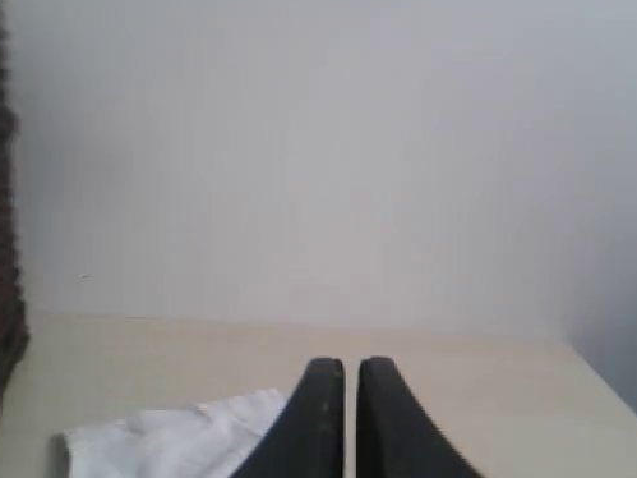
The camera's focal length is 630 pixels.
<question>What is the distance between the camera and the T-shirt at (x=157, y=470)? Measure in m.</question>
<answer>Around 0.467 meters.</answer>
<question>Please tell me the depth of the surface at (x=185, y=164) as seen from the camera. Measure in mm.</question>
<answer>620 millimeters.</answer>
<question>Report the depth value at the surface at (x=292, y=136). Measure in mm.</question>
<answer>It's 614 millimeters away.</answer>
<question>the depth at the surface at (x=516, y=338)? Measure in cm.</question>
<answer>It's 73.0 centimeters away.</answer>
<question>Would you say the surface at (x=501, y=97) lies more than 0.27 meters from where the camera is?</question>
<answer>yes</answer>
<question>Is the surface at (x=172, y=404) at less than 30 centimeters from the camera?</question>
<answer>no</answer>
